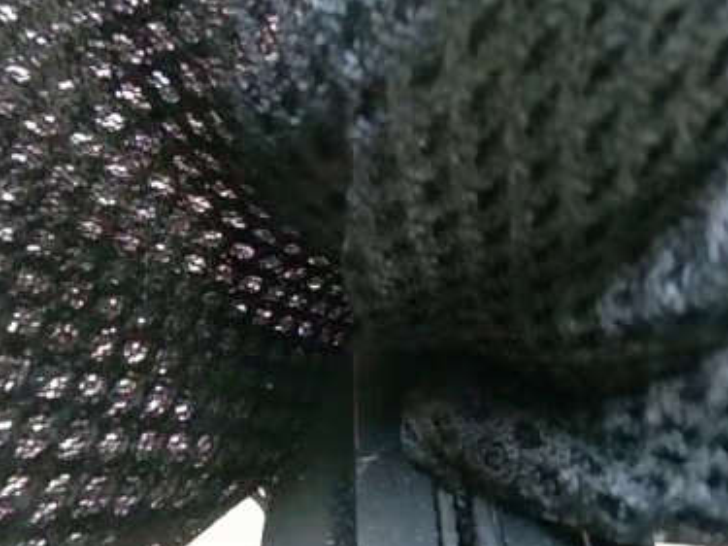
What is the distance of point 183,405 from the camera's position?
0.082m

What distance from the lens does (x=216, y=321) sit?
0.276 ft

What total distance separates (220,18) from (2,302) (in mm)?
33

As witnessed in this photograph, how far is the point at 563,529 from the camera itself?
0.062 m

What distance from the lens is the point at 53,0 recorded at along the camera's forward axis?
7.0cm

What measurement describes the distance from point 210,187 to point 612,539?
0.050 meters

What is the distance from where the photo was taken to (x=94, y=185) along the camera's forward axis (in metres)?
0.073

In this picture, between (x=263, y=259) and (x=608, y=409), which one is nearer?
(x=608, y=409)

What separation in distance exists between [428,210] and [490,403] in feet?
0.060

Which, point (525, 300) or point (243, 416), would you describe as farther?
point (243, 416)

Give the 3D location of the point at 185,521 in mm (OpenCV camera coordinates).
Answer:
(-20, 28, 86)

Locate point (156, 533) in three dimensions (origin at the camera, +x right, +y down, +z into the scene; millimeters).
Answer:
(-23, 29, 83)

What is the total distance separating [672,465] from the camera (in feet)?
0.197

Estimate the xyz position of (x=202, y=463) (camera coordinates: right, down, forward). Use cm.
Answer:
(-1.8, 2.1, 8.5)

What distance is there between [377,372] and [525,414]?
0.051 feet

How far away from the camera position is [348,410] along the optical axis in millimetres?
73

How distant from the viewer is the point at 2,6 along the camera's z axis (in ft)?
0.225

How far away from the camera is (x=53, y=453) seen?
0.075m

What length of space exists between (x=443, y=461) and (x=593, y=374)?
0.57 inches

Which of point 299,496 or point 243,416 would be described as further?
point 243,416
